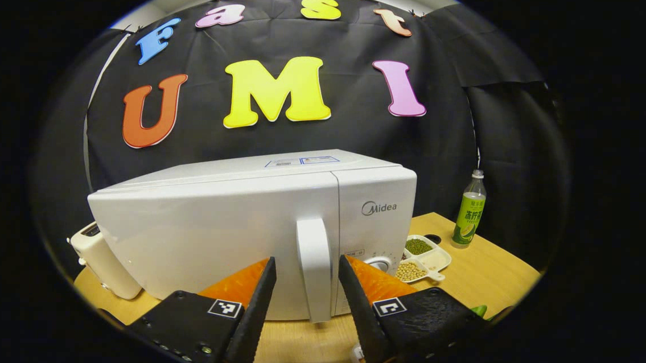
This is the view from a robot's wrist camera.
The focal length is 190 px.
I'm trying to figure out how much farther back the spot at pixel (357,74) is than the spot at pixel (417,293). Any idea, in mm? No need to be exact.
471 mm
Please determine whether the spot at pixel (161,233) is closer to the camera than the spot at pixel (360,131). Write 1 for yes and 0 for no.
1
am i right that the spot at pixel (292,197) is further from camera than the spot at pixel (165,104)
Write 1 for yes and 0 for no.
0
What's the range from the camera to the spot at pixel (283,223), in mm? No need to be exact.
128 mm
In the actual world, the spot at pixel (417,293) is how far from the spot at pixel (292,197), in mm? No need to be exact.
107 mm
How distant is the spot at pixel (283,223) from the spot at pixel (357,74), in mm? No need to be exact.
642 mm
